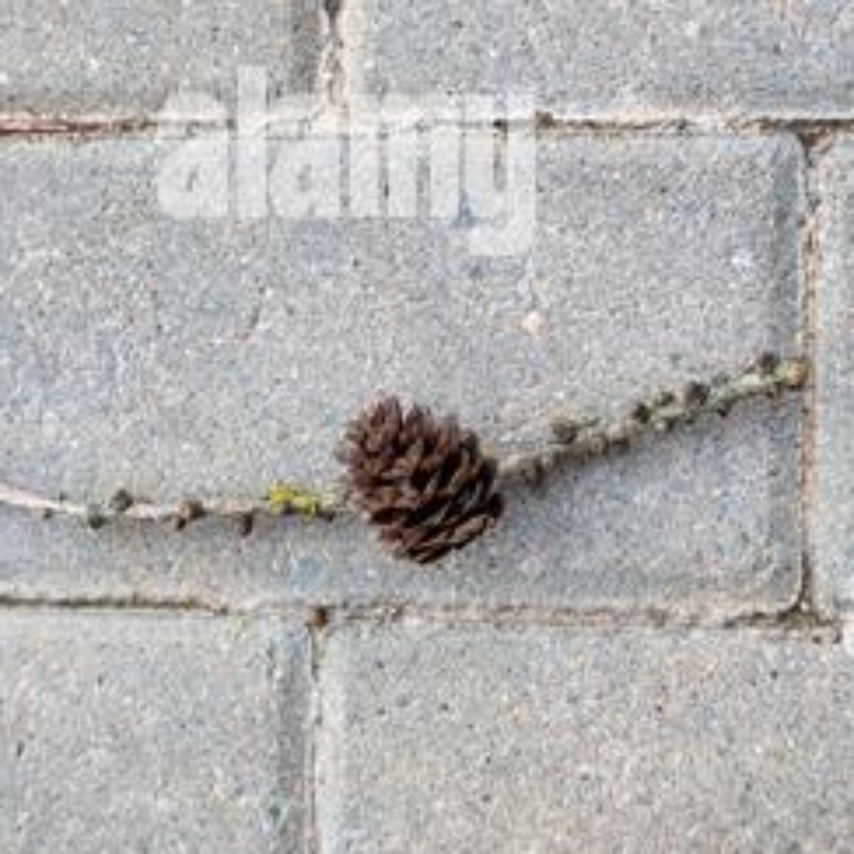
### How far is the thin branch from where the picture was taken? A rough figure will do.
678 mm

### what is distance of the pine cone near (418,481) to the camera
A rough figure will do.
655 mm

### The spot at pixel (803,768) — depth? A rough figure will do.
673 mm

